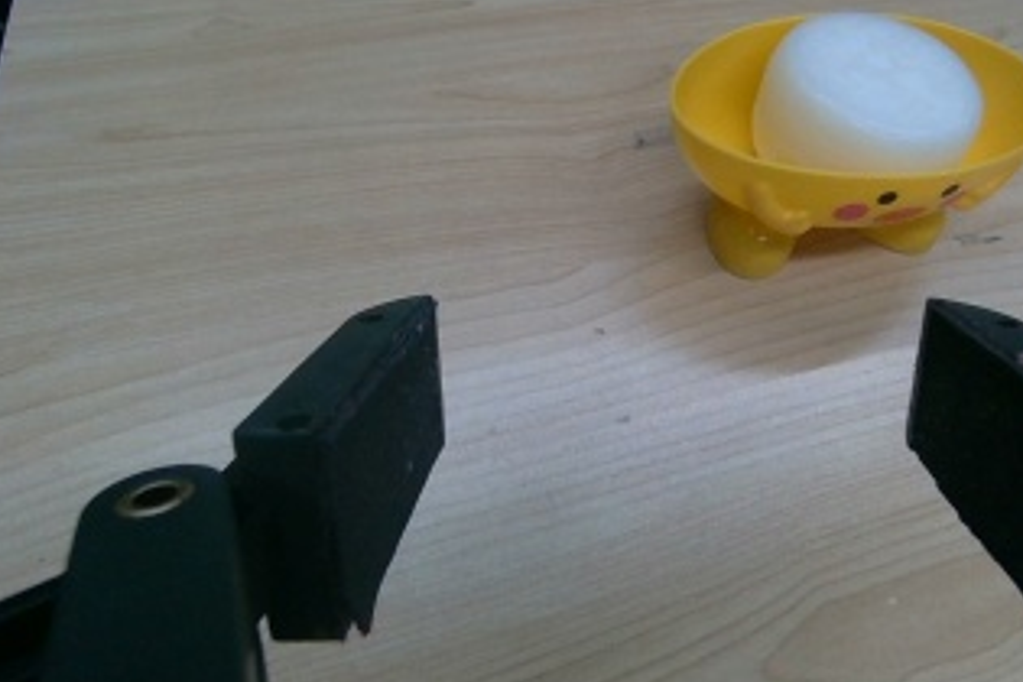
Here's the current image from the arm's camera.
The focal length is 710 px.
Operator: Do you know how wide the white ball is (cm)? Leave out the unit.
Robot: 6.4
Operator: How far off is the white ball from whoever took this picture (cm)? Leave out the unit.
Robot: 20.1
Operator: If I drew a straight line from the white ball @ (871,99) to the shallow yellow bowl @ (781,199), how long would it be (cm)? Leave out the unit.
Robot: 3.9
